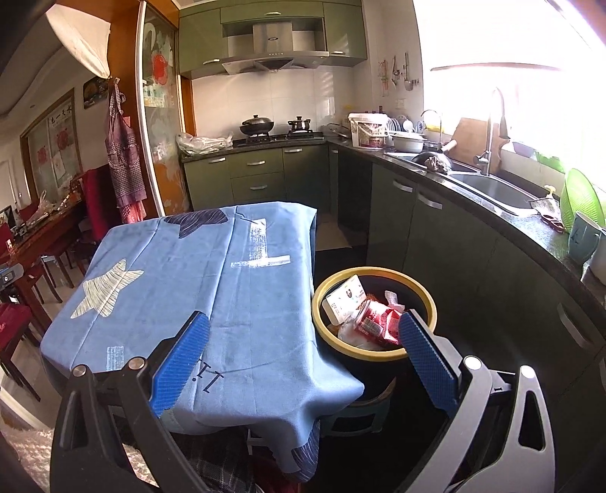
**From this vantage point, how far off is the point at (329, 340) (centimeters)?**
The depth is 33.3 centimeters.

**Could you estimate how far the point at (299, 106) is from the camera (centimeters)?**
Close to 206.6 centimeters.

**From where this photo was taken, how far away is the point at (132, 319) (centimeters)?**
Maybe 32.0 centimeters.

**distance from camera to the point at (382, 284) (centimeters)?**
It's roughly 48.2 centimeters from the lens.

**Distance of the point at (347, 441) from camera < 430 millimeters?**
no

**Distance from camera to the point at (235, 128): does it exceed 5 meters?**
no

